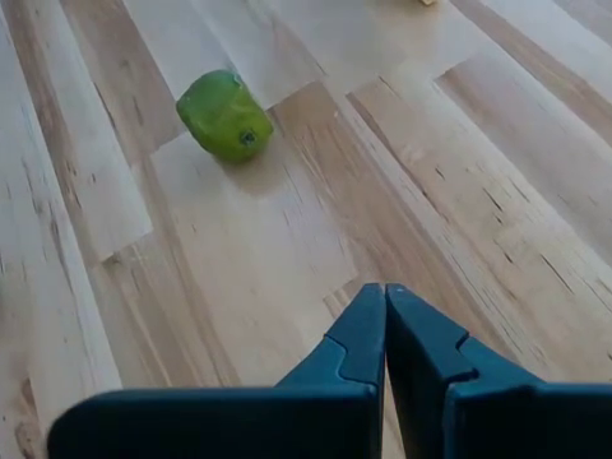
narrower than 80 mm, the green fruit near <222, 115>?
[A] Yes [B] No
[A] Yes

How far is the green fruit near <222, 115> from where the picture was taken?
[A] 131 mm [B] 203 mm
[B] 203 mm

